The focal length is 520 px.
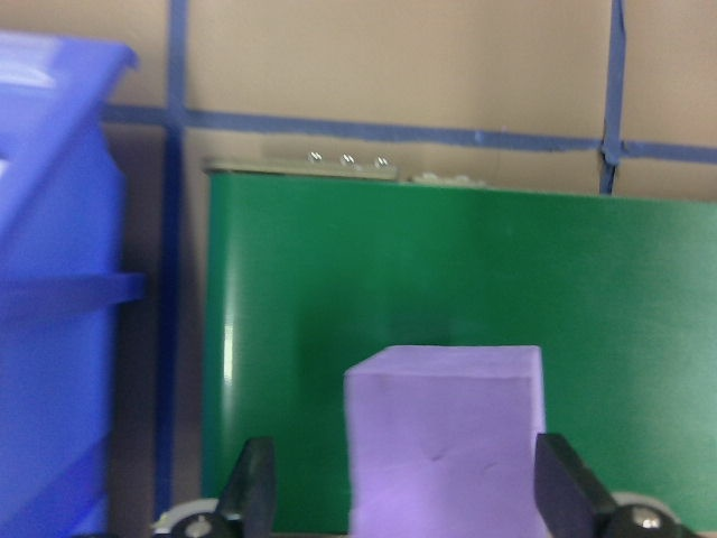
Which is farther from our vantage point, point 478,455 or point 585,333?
point 585,333

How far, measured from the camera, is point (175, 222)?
0.307 meters

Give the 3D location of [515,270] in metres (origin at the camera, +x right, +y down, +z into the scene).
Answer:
(0.073, 0.001, 0.250)

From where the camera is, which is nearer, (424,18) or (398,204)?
(398,204)

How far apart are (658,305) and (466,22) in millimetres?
193

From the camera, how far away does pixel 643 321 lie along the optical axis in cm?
25.2

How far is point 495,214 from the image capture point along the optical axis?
24.9cm

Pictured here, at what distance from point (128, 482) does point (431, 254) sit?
224mm

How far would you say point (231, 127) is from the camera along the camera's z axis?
307 millimetres

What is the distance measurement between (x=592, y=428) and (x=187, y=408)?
0.223 metres

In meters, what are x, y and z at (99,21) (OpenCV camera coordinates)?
(-0.157, -0.147, 0.306)

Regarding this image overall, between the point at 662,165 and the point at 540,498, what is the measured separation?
0.819ft

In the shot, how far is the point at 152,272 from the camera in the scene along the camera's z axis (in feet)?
1.006

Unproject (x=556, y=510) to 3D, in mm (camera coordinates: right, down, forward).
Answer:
(49, 61, 131)

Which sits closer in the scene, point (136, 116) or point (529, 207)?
point (529, 207)

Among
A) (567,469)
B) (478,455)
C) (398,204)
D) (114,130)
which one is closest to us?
(567,469)

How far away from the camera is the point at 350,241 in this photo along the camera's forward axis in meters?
0.246

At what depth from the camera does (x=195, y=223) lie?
0.307 meters

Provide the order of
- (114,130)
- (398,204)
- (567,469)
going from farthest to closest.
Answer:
1. (114,130)
2. (398,204)
3. (567,469)

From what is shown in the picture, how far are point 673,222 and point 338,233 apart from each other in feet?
0.533

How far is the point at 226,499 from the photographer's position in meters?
0.115

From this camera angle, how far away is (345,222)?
24.6 centimetres

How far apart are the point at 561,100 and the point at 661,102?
0.200 feet
